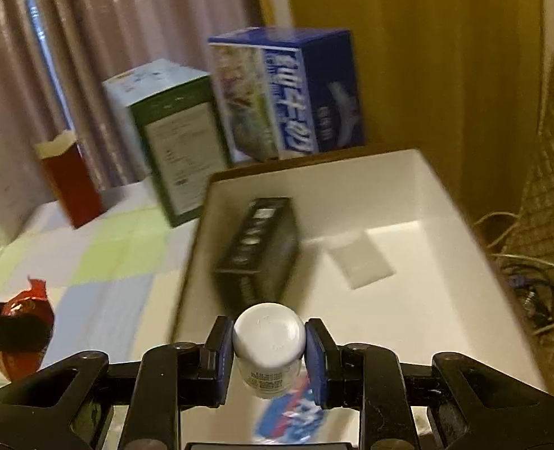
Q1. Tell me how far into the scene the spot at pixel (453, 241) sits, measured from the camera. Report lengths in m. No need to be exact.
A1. In camera coordinates, the spot at pixel (453, 241) has a depth of 0.38 m.

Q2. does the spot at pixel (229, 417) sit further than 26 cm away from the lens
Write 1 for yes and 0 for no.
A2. 1

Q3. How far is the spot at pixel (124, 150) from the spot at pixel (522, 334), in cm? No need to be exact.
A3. Going straight from the spot at pixel (124, 150) to the spot at pixel (522, 334) covers 158 cm.

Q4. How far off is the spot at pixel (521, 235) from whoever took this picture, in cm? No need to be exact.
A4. Along the camera's viewing axis, the spot at pixel (521, 235) is 78 cm out.

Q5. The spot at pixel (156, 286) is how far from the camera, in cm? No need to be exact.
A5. In this image, the depth of the spot at pixel (156, 286) is roughly 52 cm.

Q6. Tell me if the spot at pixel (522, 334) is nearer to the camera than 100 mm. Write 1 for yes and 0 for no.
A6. 0

